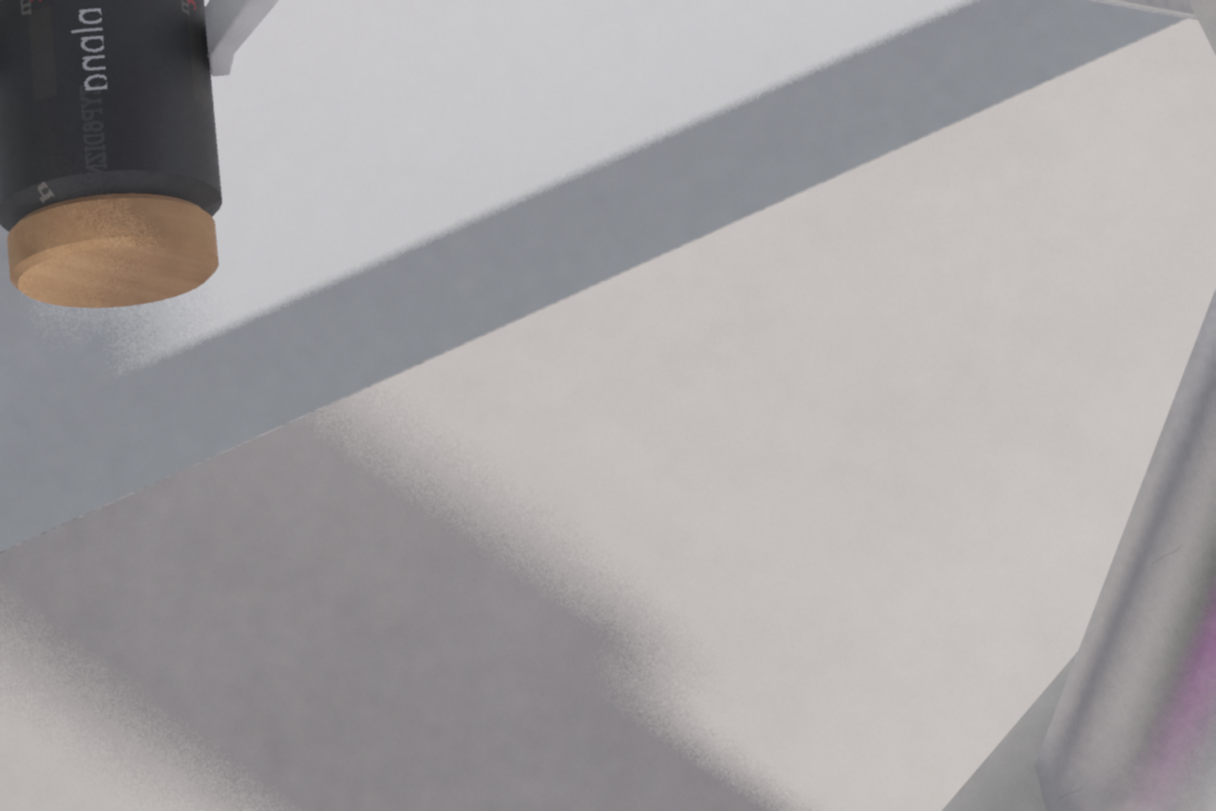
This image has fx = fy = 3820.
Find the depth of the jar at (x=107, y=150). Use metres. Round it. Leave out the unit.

1.02

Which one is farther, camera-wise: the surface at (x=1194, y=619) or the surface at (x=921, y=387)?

surface at (x=921, y=387)

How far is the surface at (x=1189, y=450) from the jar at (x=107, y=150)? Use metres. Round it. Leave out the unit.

0.36

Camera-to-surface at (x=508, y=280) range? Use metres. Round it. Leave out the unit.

1.43

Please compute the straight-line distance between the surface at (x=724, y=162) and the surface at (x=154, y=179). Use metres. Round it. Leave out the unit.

0.45

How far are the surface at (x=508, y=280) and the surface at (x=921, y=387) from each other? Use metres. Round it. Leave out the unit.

0.21

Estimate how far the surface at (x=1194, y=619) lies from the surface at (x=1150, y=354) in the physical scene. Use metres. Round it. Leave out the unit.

0.50

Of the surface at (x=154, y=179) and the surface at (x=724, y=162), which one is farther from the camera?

surface at (x=724, y=162)

